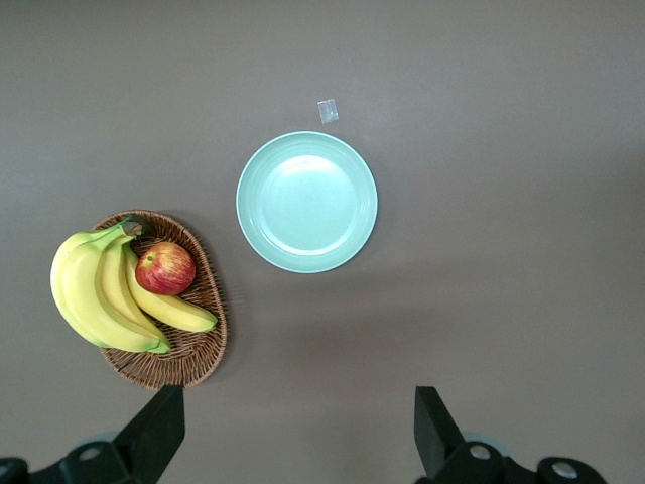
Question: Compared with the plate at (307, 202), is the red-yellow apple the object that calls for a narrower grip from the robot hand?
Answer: yes

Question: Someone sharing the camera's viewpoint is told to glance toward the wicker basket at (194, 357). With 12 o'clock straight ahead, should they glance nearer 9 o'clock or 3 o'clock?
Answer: 9 o'clock

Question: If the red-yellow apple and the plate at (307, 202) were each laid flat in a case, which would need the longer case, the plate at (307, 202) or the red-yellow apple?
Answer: the plate

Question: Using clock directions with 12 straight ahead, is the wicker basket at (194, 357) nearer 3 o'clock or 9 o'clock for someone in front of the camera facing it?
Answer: 3 o'clock

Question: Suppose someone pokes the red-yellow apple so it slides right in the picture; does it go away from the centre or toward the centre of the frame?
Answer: toward the centre

